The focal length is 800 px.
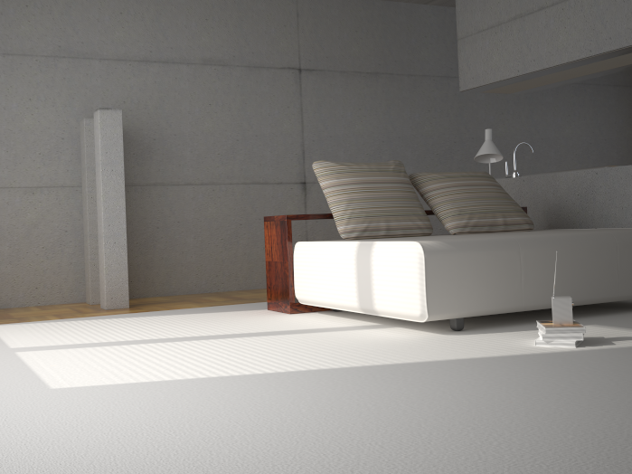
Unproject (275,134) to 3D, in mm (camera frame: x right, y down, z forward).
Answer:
(-430, -1081, 8373)

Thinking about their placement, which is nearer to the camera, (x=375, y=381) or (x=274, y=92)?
(x=375, y=381)

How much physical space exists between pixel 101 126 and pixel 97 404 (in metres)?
4.06

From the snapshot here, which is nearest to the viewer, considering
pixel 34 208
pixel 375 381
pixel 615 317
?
pixel 375 381

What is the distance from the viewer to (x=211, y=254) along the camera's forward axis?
8030 mm

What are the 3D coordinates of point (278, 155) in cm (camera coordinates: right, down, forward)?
(-40, -86, 838)

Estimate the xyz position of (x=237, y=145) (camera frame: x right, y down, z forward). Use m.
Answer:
(-0.81, -0.95, 8.17)

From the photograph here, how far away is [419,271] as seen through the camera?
4399mm

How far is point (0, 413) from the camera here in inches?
112

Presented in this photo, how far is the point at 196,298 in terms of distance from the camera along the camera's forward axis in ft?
24.1

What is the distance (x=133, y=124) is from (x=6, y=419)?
17.2 ft

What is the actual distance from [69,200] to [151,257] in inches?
37.8

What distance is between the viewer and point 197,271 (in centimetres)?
796

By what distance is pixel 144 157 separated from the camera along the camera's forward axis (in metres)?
7.71

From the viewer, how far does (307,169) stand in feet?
28.0

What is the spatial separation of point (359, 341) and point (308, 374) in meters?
0.94

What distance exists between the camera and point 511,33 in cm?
766

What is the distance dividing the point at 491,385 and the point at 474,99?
6987 millimetres

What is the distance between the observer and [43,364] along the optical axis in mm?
3904

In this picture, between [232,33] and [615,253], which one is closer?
[615,253]

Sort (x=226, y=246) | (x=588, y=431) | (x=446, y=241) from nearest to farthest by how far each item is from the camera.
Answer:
(x=588, y=431)
(x=446, y=241)
(x=226, y=246)

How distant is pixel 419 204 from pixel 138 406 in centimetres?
354

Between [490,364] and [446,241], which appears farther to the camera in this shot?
[446,241]
